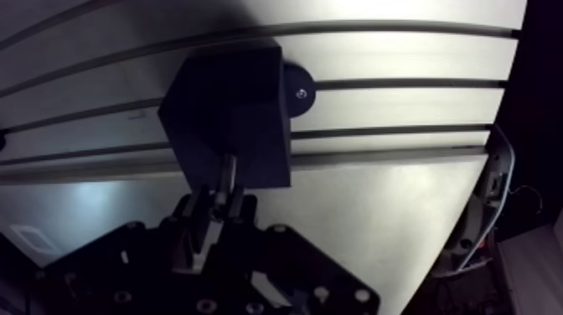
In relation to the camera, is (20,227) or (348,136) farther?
(20,227)

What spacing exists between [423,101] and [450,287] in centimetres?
232.1

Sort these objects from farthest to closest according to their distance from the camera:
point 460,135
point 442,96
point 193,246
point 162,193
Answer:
point 162,193
point 460,135
point 442,96
point 193,246

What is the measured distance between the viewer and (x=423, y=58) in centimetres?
22.0

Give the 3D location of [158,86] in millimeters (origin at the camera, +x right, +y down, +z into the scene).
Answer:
(-99, -66, 249)

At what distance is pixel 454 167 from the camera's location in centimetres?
29.0

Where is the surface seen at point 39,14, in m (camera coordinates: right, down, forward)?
(-0.199, -0.127, 0.191)

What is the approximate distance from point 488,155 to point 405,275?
0.261 metres

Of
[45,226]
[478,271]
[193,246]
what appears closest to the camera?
[193,246]

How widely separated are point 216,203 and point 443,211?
0.286m

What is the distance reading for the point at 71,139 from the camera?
29.4 centimetres

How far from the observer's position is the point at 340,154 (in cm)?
29.8

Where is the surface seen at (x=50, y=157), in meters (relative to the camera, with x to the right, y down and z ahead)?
(-0.276, -0.011, 0.318)

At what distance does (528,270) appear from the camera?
1958 millimetres

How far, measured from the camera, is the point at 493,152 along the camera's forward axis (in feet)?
0.922

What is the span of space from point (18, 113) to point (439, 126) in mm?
441

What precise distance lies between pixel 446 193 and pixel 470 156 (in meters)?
0.055

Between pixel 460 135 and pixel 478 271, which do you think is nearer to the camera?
pixel 460 135

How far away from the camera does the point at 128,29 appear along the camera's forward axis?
21.0 centimetres

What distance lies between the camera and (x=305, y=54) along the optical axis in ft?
0.744

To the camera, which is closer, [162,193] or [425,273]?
[162,193]

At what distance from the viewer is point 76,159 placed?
0.318 meters

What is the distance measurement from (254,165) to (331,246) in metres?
0.231
